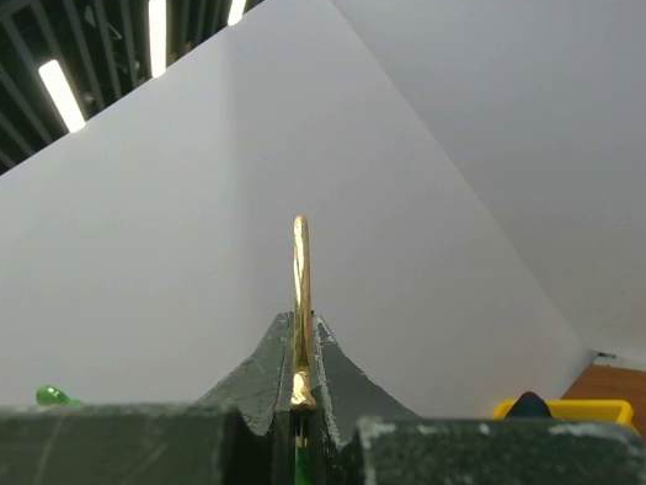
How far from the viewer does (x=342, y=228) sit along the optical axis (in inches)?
33.85

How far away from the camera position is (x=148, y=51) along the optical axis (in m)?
3.252

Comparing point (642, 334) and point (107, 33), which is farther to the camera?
point (107, 33)

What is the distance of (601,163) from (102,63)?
3088mm

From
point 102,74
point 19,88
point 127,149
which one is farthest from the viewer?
point 102,74

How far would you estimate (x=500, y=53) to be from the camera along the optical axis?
71.1 cm

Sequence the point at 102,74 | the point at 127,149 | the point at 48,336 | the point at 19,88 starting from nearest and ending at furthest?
the point at 48,336 → the point at 127,149 → the point at 19,88 → the point at 102,74

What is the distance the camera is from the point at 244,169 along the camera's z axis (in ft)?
2.691

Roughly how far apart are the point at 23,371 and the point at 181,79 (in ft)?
1.697

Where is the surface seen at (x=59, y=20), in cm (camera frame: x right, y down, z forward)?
(-132.4, -111.6, 241.5)

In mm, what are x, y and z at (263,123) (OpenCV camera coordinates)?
(-102, -203, 839)

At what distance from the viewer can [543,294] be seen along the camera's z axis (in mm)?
979

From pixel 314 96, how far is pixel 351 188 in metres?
0.176

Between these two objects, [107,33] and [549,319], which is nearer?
[549,319]

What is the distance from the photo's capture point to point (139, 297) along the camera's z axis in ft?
2.443

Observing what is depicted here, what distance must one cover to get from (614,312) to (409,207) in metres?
0.409

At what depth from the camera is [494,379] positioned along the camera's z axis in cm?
91.9

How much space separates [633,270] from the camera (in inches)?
30.67

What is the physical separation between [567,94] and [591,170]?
0.123 meters

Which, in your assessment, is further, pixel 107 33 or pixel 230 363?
pixel 107 33

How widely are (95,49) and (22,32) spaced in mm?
568

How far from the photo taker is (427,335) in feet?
2.905

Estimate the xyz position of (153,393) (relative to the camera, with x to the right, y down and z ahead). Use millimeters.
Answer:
(-264, 234, 732)
